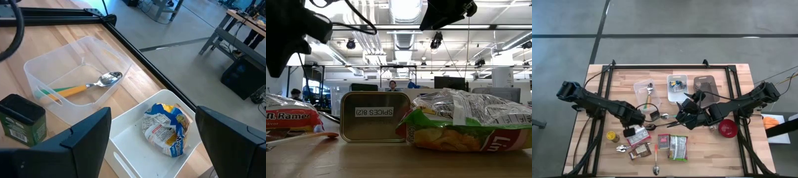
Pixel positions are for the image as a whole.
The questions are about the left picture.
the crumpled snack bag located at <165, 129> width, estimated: 0.09 metres
